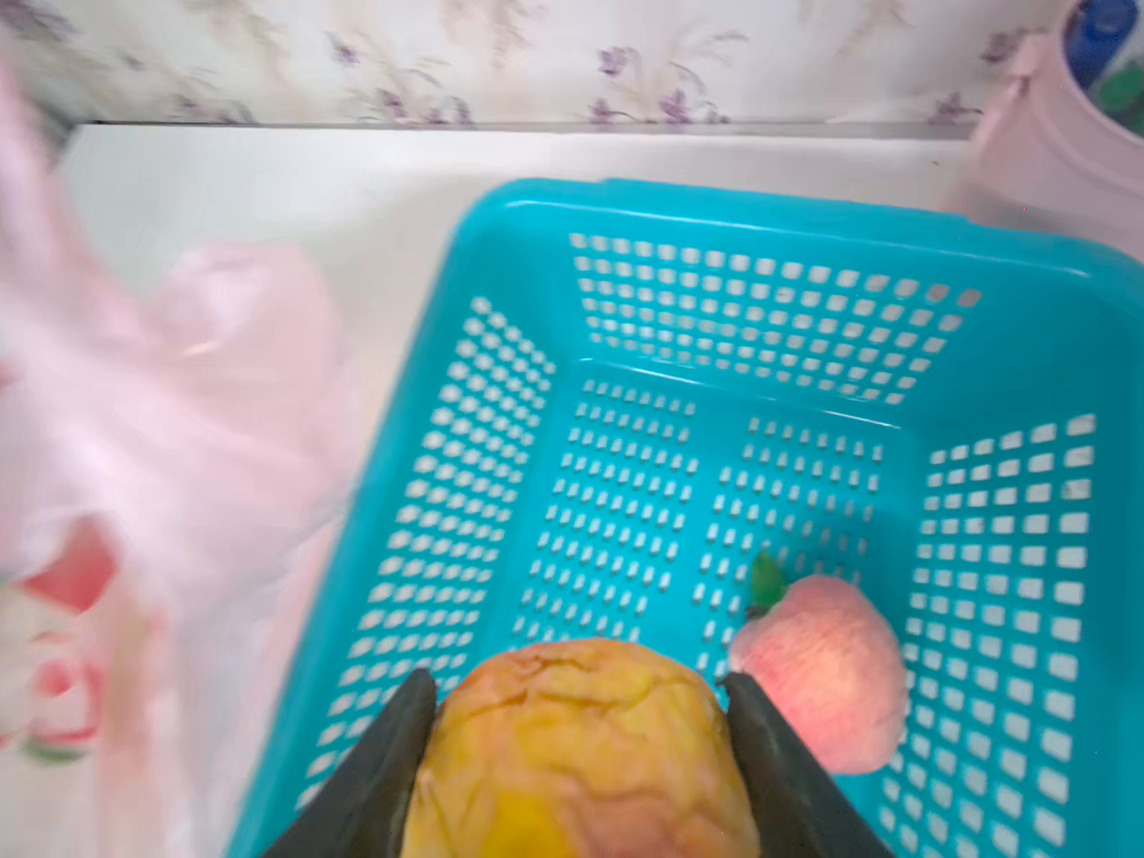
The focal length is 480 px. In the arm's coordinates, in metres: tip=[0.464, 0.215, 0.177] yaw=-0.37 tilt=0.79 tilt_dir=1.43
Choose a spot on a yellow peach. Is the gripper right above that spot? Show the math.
Yellow peach: at (584, 742)
Going straight down, the gripper lands at: (580, 700)
Error right in the image ≈ 0.006 m
Error up in the image ≈ -0.001 m
Image right, in the arm's axes = (cos(yaw), sin(yaw)) = (cos(-0.37), sin(-0.37)) = (0.932, -0.362)
Image up, in the arm's axes = (-sin(yaw), cos(yaw)) = (0.362, 0.932)
Move = error right · image right + error up · image up = 0.006 · (0.932, -0.362) + (-0.001) · (0.362, 0.932) = (0.005, -0.003) m
Goal = tip + move = (0.464, 0.215) + (0.005, -0.003) = (0.469, 0.212) m
Length of the move = √(0.005² + (-0.003)²) = 0.006 m
Lined up (within 0.02 m)? 0.006 < 0.02, so yes
